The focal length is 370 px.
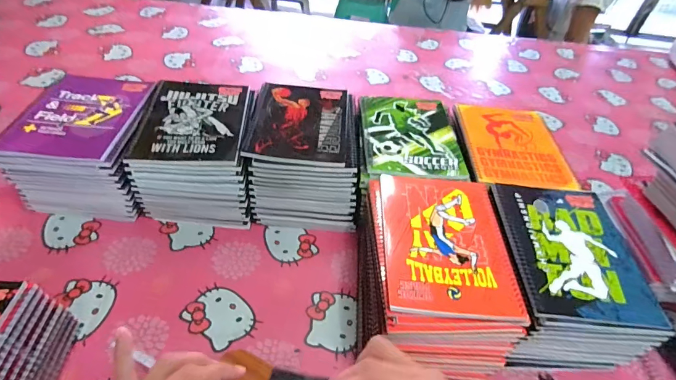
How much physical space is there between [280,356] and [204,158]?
0.922 ft

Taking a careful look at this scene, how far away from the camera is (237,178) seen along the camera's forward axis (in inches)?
20.59

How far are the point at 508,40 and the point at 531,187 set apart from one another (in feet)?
2.863

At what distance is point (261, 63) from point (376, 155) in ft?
1.777

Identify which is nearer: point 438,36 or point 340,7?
point 438,36

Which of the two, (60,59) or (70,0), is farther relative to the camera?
(70,0)

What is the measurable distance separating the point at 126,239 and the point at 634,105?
1207 millimetres

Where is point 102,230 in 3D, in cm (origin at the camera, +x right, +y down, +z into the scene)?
(-34.9, 6.0, 54.7)

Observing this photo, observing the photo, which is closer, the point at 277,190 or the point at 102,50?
the point at 277,190

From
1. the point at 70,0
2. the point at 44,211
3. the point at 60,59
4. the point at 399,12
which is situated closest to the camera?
the point at 44,211

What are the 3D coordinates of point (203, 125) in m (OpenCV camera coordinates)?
(-0.203, -0.098, 0.560)

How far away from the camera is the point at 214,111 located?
58.5 cm

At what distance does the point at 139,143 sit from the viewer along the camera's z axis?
0.520m

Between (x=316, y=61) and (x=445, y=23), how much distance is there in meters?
1.089

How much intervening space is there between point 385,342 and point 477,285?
0.188 meters

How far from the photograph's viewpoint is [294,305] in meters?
0.495

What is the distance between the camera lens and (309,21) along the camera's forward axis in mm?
1169

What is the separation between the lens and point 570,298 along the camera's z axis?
0.410 metres

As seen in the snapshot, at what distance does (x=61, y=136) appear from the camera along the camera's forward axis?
0.521 m

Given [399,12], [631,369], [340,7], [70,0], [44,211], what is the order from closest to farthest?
1. [631,369]
2. [44,211]
3. [70,0]
4. [399,12]
5. [340,7]

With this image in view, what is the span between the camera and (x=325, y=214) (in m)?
0.566

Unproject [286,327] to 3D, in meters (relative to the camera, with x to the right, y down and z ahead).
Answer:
(-0.066, 0.176, 0.473)

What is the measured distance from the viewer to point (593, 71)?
1099 millimetres
